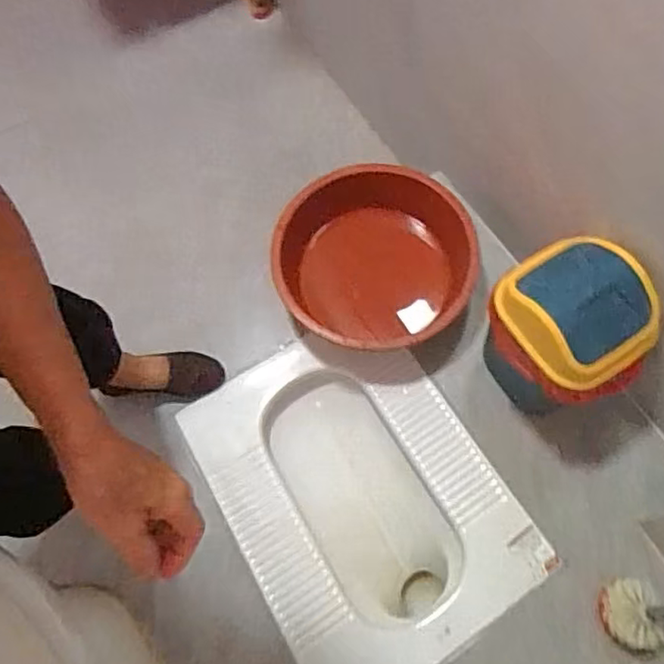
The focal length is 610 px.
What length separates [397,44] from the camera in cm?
147.0

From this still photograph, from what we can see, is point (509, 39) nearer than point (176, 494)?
No

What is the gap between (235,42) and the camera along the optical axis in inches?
66.81

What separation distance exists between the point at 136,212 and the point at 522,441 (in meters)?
1.046

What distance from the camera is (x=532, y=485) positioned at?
3.580 ft

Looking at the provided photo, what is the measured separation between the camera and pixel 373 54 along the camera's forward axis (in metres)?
1.510

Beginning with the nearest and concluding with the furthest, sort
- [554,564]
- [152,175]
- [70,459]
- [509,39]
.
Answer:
[70,459] → [554,564] → [509,39] → [152,175]

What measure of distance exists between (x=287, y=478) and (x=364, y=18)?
44.28 inches

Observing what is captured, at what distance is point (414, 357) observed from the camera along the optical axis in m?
1.167

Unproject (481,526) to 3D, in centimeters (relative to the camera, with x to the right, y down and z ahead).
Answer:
(26.0, 32.9, 108.4)

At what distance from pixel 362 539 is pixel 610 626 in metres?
0.431

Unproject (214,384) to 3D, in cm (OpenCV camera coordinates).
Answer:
(-21.7, 9.1, 118.3)

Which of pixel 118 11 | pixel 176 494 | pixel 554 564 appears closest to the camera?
pixel 176 494

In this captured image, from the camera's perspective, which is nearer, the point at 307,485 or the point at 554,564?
the point at 554,564

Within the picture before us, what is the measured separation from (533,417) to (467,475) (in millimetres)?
161

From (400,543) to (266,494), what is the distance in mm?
261

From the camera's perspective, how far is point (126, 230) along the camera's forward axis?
1503 millimetres

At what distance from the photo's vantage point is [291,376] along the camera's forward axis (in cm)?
119.6

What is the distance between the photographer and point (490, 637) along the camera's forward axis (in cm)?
111.1

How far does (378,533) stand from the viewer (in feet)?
3.831

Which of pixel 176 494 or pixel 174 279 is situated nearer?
pixel 176 494

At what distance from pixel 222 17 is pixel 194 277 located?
0.801 metres

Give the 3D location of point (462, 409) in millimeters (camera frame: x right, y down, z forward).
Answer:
(245, 138, 1141)
